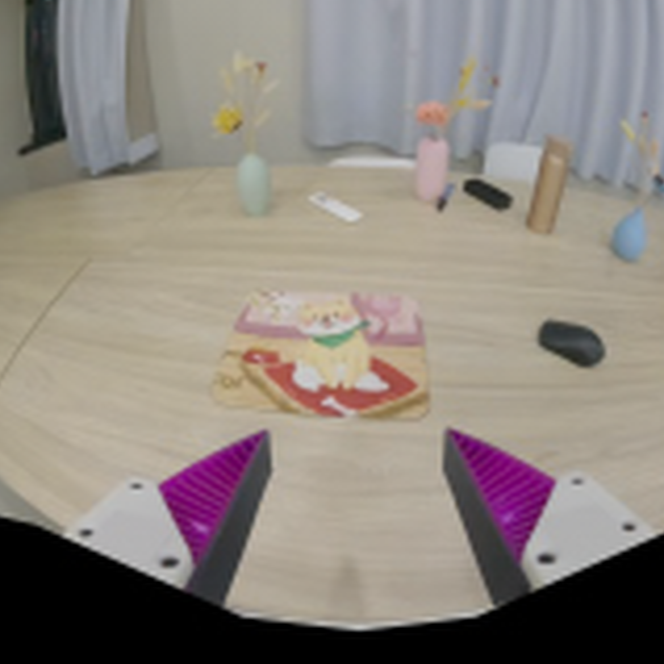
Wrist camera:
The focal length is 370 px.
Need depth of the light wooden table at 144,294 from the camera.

56.0 centimeters

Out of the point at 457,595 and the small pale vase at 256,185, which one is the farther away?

the small pale vase at 256,185

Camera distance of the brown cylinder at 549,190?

59.9 centimeters

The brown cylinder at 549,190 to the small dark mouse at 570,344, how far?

36.7 centimeters

